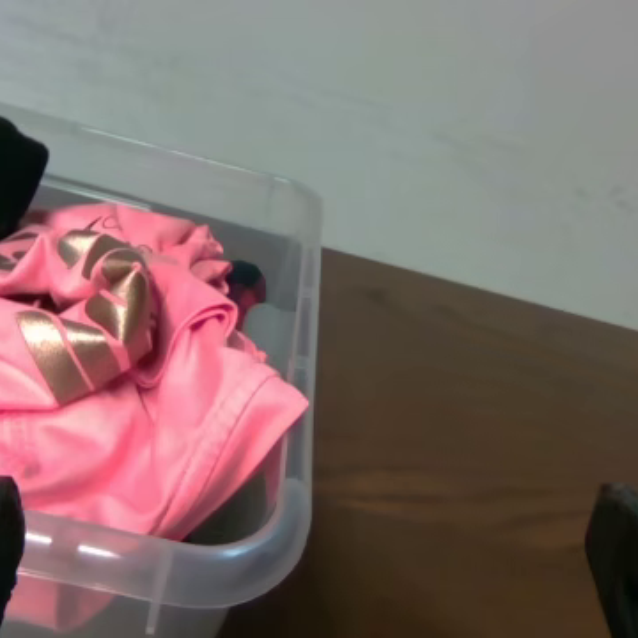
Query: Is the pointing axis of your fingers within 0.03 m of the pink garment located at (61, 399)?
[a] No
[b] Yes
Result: [a] No
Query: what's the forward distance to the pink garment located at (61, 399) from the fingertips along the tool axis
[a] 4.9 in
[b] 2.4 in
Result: [b] 2.4 in
